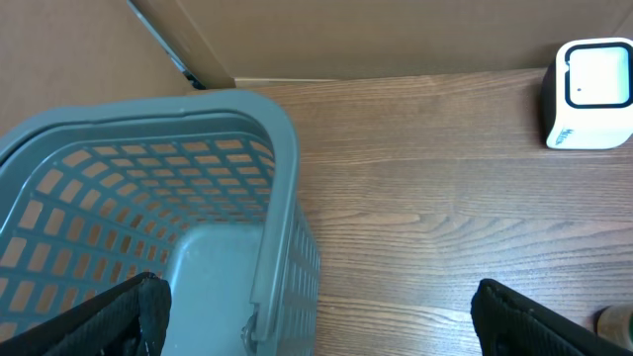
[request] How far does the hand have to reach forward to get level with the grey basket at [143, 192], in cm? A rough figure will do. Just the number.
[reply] 28
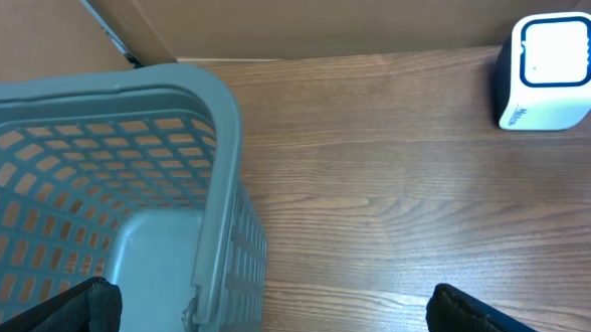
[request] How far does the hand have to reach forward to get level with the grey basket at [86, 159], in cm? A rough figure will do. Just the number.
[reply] 26
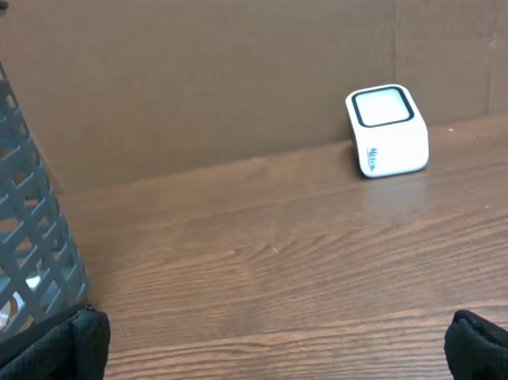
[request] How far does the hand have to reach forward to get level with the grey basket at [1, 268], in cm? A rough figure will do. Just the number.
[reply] 12
